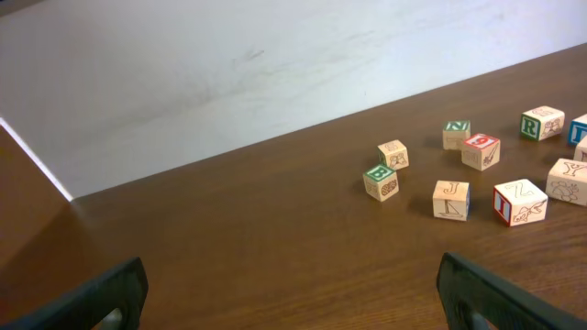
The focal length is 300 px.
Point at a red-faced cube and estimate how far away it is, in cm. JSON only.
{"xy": [480, 150], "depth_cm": 34.9}
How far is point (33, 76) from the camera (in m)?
0.555
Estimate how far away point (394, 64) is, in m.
0.578
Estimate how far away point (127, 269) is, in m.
0.084
